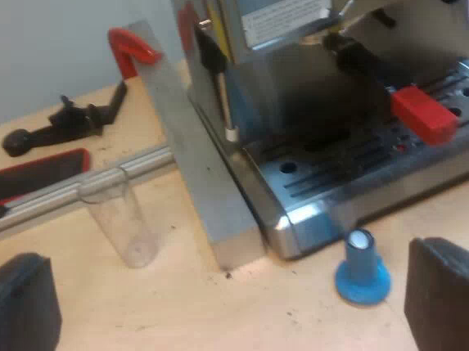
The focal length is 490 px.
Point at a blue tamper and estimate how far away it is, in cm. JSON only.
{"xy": [363, 272], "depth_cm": 44.2}
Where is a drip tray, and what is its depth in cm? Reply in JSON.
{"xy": [338, 167], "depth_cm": 51.3}
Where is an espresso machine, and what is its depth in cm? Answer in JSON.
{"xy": [289, 7], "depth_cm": 36.0}
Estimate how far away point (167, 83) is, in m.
0.721
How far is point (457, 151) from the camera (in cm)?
49.6
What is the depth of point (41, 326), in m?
0.111
